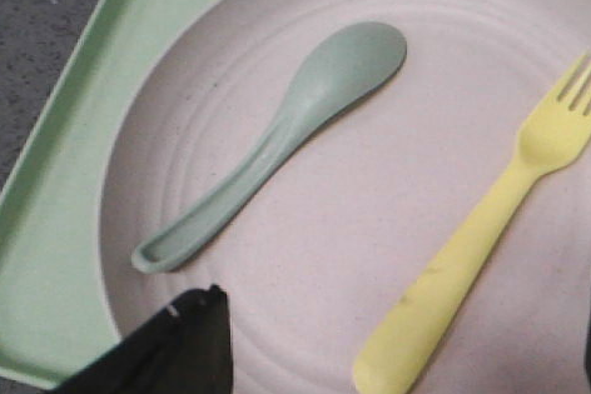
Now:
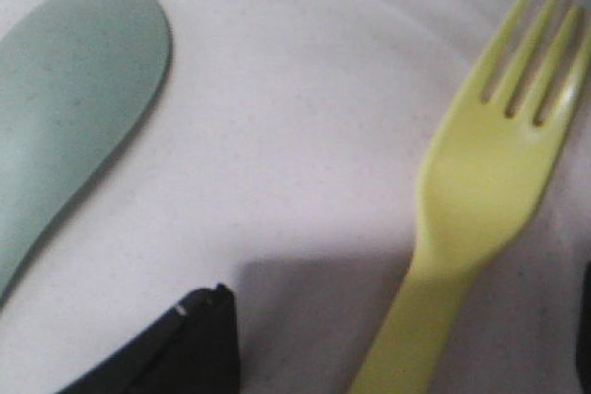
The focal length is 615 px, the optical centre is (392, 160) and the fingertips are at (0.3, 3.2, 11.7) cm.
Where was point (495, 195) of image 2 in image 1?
[558, 142]
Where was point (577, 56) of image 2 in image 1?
out of view
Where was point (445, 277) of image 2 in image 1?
[525, 174]
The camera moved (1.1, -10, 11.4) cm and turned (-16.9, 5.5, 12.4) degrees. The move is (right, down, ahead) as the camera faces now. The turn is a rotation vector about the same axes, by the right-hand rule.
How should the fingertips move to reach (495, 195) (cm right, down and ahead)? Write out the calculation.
Match in image 1: (558, 142)
Lens distortion: small
Corrected for the turn = (558, 142) rotated by (16.9, -5.5, -12.4) degrees = (476, -74)
Disparity in y = -74 - 195 = -269 px
Pixels from centre = -74 - 160 = -234 px
Depth = (focal length * move down - pixels from centre * move ahead) / disparity = (615 * (-10) - (-234) * 11.4) / (-269) = (-6150 - (-2667.6)) / (-269) = -3482.4 / (-269) = 12.9 cm
Right of the camera = (x - centre x) * depth / focal length = (495 - 392) * 12.9 / 615 = 2.2 cm
Down from the camera = (y - centre y) * depth / focal length = (195 - 160) * 12.9 / 615 = 0.7 cm
From the fingertips = (right, down, depth) - fingertips = (2.2, 0.7, 12.9) - (0.3, 3.2, 11.7) = (1.9, -2.5, 1.2) cm
Would the fingertips close on that exact spot? no
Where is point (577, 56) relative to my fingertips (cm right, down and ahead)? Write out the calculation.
Match in image 1: out of view, so can't triangulate
Depth ~ 12.3 cm
Right of the camera = (x - centre x) * depth / focal length = (577 - 392) * 12.3 / 615 = 3.7 cm
Down from the camera = (y - centre y) * depth / focal length = (56 - 160) * 12.3 / 615 = -2.1 cm
From the fingertips = (right, down, depth) - fingertips = (3.7, -2.1, 12.3) - (0.3, 3.2, 11.7) = (3.4, -5.3, 0.6) cm
Would the fingertips close on that exact spot? no
